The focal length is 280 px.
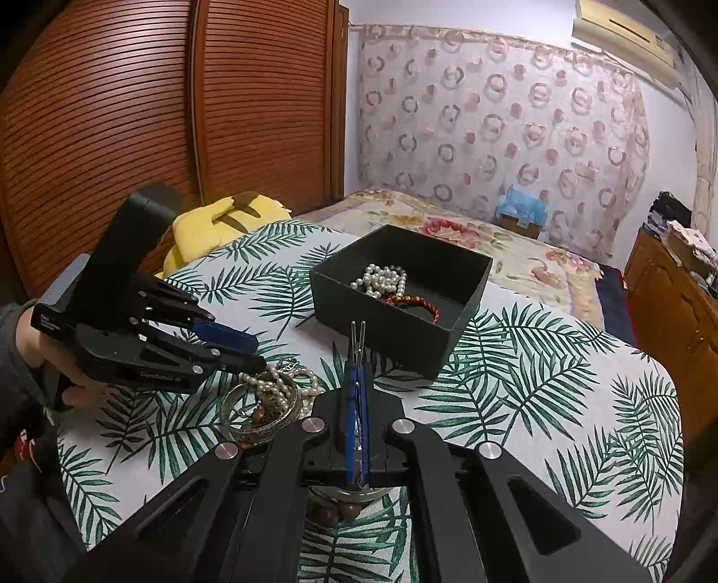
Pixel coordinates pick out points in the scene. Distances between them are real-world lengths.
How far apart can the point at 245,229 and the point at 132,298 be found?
1.895ft

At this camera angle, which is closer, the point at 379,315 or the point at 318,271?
the point at 379,315

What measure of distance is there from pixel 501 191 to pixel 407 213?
99.4cm

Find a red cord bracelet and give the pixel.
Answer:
[418,305]

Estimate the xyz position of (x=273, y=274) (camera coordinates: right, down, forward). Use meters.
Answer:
(-0.103, -0.034, 0.330)

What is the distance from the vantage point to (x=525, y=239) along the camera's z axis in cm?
114.7

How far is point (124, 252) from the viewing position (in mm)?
99

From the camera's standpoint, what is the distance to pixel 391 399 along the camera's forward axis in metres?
0.096

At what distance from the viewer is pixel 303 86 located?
0.915 metres

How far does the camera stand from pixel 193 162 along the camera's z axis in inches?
28.40

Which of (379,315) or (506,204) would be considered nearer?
(379,315)

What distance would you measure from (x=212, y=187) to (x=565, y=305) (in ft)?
4.192

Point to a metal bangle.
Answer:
(265, 417)

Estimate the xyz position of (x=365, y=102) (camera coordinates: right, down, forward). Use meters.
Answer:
(0.066, -1.628, 1.816)

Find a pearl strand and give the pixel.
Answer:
(382, 278)

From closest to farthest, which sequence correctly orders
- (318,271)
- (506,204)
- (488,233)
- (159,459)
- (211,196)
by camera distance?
(159,459), (318,271), (211,196), (488,233), (506,204)

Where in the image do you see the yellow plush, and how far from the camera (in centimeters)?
(225, 220), 65.9 centimeters

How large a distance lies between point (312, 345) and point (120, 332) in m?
0.159

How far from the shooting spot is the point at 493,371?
21.4cm

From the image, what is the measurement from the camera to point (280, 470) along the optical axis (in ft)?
0.198

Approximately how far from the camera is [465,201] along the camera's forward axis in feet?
6.203
